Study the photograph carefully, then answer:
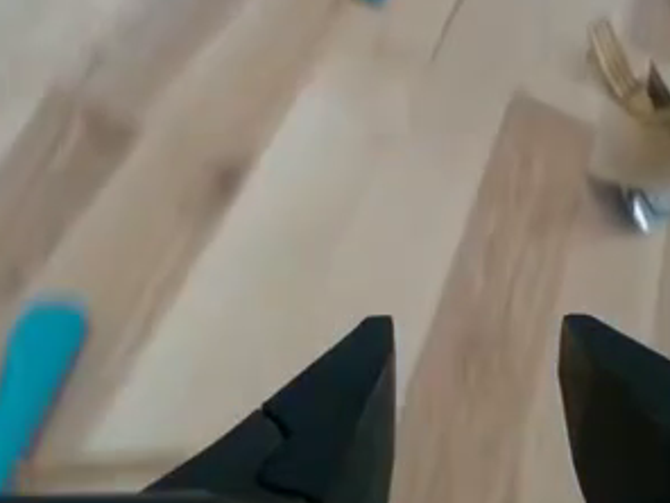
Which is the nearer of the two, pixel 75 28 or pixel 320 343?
pixel 320 343

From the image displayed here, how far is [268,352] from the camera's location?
10.25 inches

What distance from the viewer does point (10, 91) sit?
289 mm

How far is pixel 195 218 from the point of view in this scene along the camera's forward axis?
280 mm

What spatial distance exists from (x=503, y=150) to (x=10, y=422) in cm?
22.3

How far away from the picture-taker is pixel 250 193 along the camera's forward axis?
0.952 feet

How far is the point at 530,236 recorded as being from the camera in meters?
0.310

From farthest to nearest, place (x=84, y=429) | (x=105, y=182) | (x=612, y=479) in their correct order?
(x=105, y=182) → (x=84, y=429) → (x=612, y=479)

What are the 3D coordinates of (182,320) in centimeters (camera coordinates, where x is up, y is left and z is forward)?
(-2.3, 5.2, 25.9)

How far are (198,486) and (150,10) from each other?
300 millimetres

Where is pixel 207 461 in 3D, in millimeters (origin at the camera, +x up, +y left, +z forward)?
(-18, 11, 67)

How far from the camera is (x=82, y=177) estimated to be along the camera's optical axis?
0.278 meters

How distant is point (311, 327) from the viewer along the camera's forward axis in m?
0.268

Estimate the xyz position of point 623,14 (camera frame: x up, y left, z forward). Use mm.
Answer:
(137, -167, 404)

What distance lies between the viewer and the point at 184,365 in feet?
0.827

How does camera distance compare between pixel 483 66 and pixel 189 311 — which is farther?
pixel 483 66

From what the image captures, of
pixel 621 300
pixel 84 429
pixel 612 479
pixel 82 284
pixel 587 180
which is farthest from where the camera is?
pixel 587 180

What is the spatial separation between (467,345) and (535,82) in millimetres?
153

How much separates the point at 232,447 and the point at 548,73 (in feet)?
1.104

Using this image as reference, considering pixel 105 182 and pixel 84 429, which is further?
pixel 105 182

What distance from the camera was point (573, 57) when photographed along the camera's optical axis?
1.230 ft

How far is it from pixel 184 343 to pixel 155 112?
9.9cm

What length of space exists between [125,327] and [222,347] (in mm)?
33
